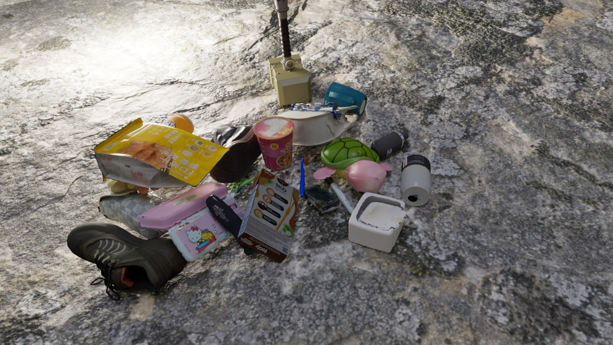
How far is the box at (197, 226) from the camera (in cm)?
88.3
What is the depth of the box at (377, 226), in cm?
88.7
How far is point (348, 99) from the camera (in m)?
1.181
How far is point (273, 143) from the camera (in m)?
1.026
